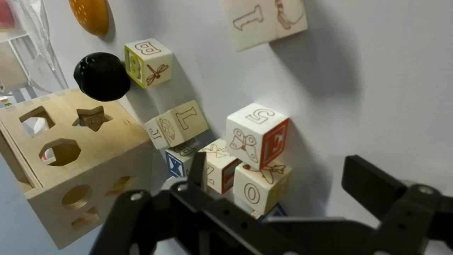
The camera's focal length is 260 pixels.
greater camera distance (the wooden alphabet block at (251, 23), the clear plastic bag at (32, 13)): the clear plastic bag
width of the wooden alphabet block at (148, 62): 4.6 cm
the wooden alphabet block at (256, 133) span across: 4.5 cm
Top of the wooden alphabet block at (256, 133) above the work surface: 3.0 cm
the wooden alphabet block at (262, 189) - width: 4.0 cm
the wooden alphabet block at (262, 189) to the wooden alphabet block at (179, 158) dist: 9.8 cm
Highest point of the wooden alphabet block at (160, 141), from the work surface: 3.2 cm
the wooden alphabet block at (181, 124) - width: 4.1 cm
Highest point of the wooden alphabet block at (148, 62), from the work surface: 3.1 cm
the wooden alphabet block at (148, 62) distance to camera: 22.2 cm
